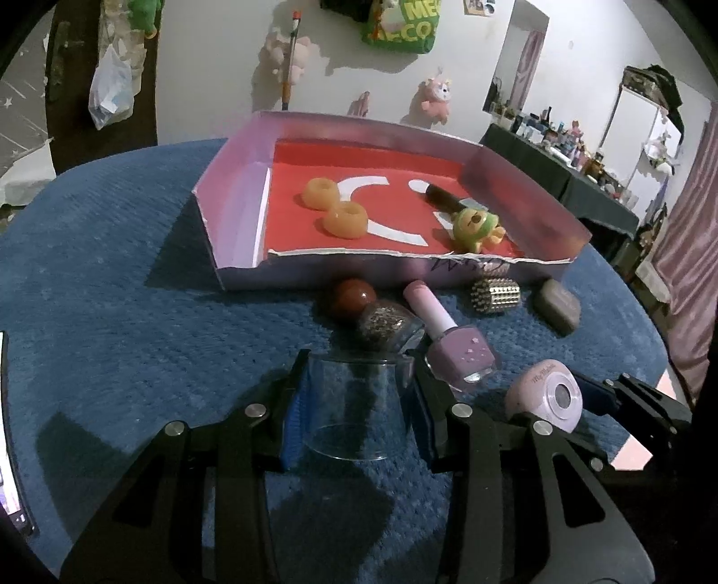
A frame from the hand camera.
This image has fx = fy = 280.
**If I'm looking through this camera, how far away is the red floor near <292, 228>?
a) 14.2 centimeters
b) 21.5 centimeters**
b)

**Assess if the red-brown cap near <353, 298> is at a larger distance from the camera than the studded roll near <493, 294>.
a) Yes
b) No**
b)

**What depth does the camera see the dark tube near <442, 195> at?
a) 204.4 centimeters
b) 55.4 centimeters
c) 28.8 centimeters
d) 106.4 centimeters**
c)

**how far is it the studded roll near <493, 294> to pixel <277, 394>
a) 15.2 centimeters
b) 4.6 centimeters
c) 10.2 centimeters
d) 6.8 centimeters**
a)

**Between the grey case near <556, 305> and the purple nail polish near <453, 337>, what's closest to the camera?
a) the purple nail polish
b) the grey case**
a)

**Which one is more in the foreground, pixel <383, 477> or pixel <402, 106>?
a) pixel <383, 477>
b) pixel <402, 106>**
a)

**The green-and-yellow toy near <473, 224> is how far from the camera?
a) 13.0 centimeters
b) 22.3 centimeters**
b)

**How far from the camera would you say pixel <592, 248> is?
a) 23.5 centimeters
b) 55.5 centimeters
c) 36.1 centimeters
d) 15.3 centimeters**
c)

